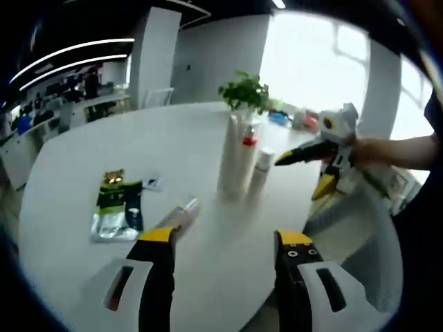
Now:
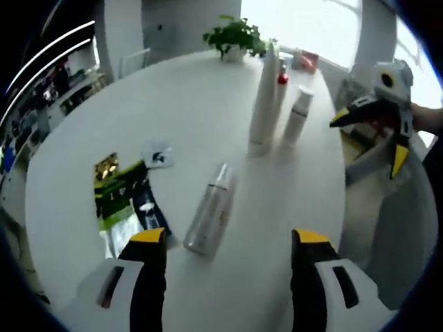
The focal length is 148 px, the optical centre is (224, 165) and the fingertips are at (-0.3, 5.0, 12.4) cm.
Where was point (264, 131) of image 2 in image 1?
[229, 182]
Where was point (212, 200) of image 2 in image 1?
[177, 218]
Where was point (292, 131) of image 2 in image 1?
[255, 184]
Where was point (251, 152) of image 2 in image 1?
[218, 196]
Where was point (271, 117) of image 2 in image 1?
[236, 171]
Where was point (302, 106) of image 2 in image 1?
[262, 163]
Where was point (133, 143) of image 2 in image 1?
[138, 167]
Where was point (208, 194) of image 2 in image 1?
[174, 213]
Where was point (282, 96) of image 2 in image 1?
[247, 155]
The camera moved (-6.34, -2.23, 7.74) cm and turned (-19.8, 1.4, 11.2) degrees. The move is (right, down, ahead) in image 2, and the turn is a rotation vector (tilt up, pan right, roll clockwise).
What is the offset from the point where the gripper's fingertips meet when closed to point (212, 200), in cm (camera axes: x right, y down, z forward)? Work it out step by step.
In image 1: (177, 218)
Lens distortion: too large to triangulate
Depth ≈ 16.8 cm
Right of the camera = (x − centre x) × depth ÷ focal length = (212 − 224) × 16.8 ÷ 148 = -1.4 cm
Down from the camera = (y − centre y) × depth ÷ focal length = (200 − 165) × 16.8 ÷ 148 = 4.0 cm
From the fingertips = (right, down, depth) − fingertips = (-1.4, 4.0, 16.8) − (-0.3, 5.0, 12.4) = (-1.1, -1.0, 4.4) cm
Would the fingertips close on that exact spot? no
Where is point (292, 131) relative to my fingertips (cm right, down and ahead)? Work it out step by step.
In image 1: (255, 184)
Lens distortion: too large to triangulate
Depth ≈ 23.1 cm
Right of the camera ≈ 11.7 cm
Down from the camera ≈ -6.0 cm
From the fingertips = (right, down, depth) − fingertips = (11.7, -6.0, 23.1) − (-0.3, 5.0, 12.4) = (12.0, -11.0, 10.7) cm
Would the fingertips close on that exact spot? no
